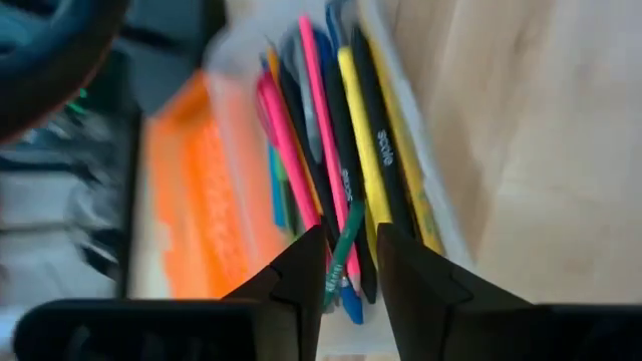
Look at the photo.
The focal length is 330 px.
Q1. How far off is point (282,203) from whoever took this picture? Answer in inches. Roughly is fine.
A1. Roughly 9 inches from the viewpoint.

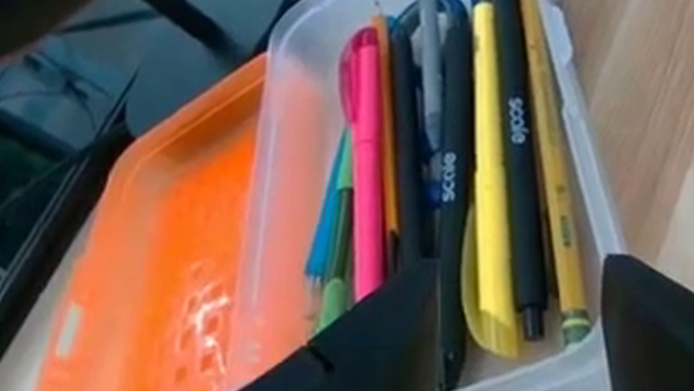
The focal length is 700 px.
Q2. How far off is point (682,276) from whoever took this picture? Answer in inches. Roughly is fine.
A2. Roughly 7 inches from the viewpoint.

